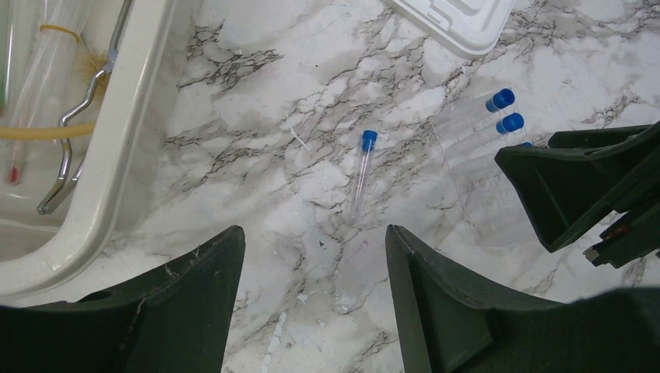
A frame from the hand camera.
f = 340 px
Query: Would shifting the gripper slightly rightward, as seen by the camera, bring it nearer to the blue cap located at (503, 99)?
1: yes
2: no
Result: 1
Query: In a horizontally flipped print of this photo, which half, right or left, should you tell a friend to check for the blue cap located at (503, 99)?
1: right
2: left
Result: 2
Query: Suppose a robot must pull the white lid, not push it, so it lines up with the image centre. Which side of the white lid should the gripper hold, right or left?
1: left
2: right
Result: 1
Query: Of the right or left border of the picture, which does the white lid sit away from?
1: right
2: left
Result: 2
